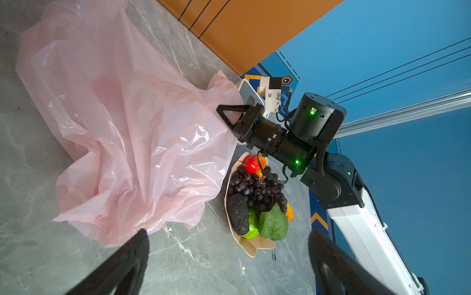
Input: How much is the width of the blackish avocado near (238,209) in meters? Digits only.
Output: 0.046
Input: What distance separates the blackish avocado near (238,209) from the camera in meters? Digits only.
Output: 0.388
